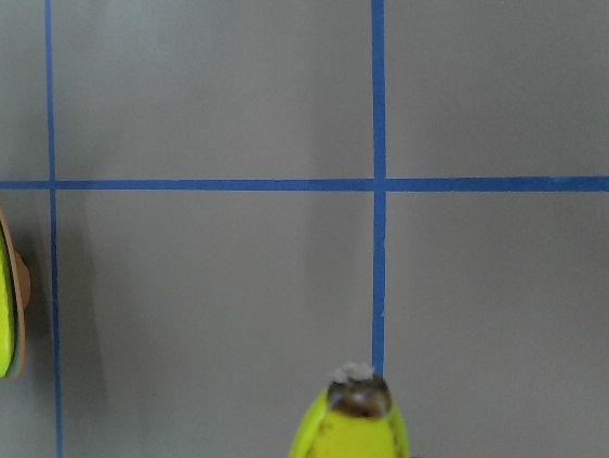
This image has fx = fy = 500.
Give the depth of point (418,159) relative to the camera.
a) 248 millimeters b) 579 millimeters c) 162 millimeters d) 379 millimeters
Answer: d
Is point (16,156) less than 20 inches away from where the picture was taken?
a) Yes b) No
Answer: b
